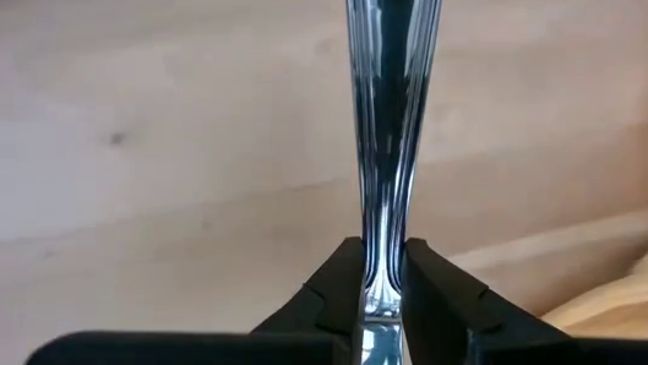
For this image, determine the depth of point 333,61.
The depth is 170 mm.
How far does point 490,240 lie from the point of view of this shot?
The depth is 190 mm.
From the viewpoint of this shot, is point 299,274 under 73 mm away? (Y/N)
N.
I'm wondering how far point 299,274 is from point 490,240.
Looks like 94 mm.
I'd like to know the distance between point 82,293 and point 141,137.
Roughly 66 mm.
